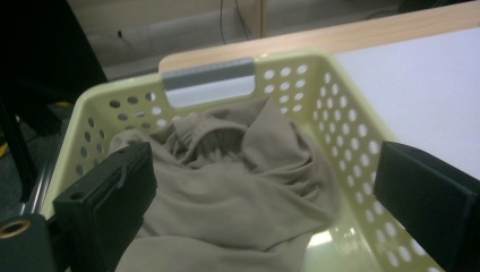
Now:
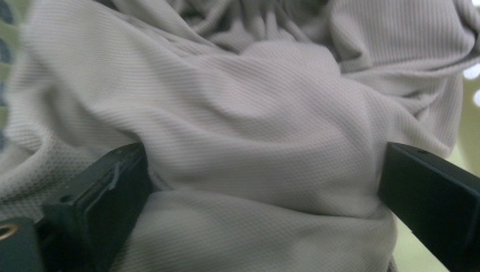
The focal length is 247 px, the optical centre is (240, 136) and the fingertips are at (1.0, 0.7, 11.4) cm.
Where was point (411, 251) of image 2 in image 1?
out of view
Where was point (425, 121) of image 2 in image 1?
[308, 197]
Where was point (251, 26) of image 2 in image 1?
[208, 157]
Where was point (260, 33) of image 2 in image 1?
[213, 159]
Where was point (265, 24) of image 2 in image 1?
[214, 155]
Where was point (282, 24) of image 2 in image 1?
[226, 153]
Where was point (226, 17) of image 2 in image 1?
[195, 154]
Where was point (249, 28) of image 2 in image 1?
[207, 158]
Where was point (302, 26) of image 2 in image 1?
[237, 153]
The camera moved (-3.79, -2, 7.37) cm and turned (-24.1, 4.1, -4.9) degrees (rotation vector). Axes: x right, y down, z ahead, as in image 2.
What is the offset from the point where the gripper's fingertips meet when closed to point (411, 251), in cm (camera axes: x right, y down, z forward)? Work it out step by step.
Match in image 1: out of view, so can't triangulate
Estimated depth ~ 11.7 cm
Right of the camera = (x - centre x) * depth / focal length = (411 - 240) * 11.7 / 247 = 8.1 cm
Down from the camera = (y - centre y) * depth / focal length = (251 - 136) * 11.7 / 247 = 5.4 cm
From the fingertips = (right, down, depth) - fingertips = (8.1, 5.4, 11.7) - (1.0, 0.7, 11.4) = (7.1, 4.7, 0.3) cm
Between the fingers? no
